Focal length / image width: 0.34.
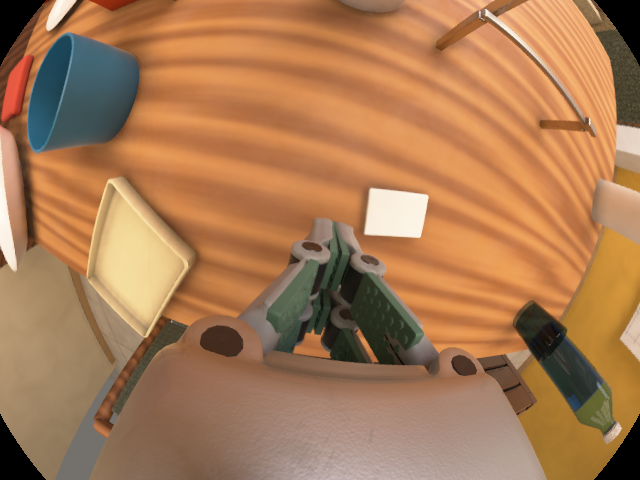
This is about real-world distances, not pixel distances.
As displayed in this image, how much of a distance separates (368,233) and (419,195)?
55 millimetres

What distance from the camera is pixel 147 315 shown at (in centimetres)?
22.3

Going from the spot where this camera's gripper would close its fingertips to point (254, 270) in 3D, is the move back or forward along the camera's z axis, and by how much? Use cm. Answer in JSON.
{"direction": "forward", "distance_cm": 7.3}

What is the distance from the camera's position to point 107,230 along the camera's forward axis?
0.177 meters

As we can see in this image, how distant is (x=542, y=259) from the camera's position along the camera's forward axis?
21.0cm

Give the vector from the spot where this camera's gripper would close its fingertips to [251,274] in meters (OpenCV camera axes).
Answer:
(-0.068, 0.017, 0.075)

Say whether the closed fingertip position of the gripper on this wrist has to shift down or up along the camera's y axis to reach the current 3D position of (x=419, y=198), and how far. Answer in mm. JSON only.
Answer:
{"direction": "up", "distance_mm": 52}

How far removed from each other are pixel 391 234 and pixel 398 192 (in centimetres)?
3.7

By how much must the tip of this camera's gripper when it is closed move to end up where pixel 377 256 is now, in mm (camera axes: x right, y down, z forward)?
(51, -1, 70)

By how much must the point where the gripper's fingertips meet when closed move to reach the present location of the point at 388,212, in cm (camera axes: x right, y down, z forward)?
(5.5, -3.9, 4.7)

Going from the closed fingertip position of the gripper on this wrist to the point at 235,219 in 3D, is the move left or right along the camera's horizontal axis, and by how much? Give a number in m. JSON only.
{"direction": "left", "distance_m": 0.076}

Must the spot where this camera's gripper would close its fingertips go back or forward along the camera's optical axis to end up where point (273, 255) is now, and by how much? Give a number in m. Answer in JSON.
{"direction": "forward", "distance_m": 0.068}

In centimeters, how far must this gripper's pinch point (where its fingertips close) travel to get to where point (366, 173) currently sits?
9.0

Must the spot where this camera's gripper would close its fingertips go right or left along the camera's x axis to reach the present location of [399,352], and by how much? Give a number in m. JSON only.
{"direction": "right", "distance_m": 0.021}

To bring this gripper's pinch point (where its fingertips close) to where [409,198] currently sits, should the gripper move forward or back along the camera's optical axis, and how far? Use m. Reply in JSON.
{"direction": "forward", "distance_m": 0.043}

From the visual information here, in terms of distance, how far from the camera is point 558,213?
0.183 m

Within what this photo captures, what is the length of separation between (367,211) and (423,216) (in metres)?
0.052

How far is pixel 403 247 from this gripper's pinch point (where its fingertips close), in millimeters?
102

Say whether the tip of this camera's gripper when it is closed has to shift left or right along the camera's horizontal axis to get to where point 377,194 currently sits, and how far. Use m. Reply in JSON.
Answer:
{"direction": "right", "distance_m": 0.044}

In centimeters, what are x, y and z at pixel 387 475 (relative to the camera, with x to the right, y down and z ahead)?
(0.9, 3.2, 1.6)
